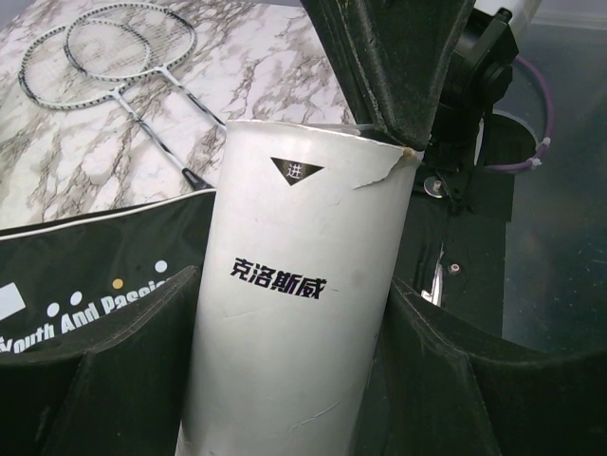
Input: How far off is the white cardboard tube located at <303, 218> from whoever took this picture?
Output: That's 3.7 in.
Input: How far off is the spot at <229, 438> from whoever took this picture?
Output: That's 4.0 in.
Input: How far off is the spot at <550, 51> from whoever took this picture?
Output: That's 20.4 in.
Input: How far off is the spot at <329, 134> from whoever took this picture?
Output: That's 3.5 in.
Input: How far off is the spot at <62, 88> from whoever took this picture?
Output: That's 21.8 in.
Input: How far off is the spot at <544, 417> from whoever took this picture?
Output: That's 2.0 in.
